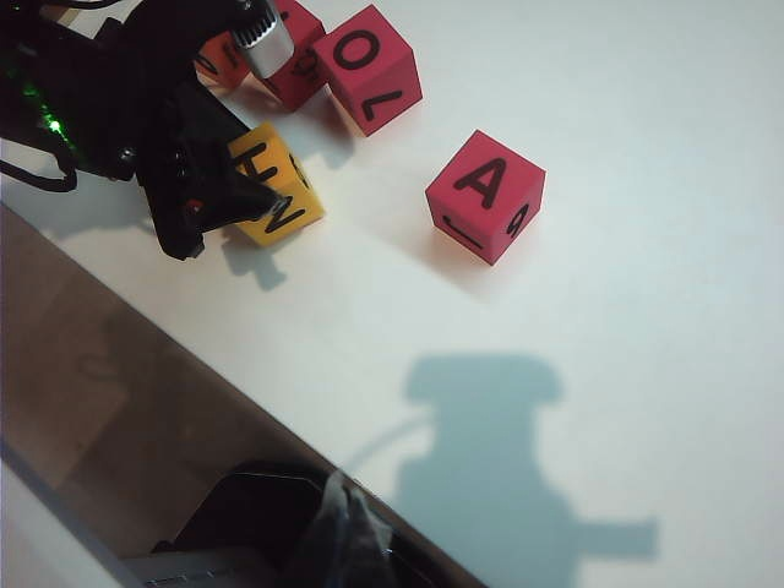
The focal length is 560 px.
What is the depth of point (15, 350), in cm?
129.9
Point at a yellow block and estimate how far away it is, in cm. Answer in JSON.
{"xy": [260, 152], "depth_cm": 35.2}
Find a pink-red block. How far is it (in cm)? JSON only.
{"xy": [298, 80], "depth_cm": 40.1}
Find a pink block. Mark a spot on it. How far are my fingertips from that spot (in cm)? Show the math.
Where the fingertips would meet: pixel (346, 509), depth ≈ 9.6 cm
Pink block: pixel (485, 195), depth ≈ 32.2 cm
Ahead = object depth - fingertip depth = 32.2 - 9.6 = 22.6 cm
Right of the fingertips ≈ 5.9 cm
Down from the fingertips ≈ -9.3 cm
Straight-line distance = sqrt(ahead^2 + right^2 + down^2) = sqrt(22.6^2 + 5.9^2 + (-9.3)^2) = 25.1 cm
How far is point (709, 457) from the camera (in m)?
0.310
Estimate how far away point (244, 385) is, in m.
0.368
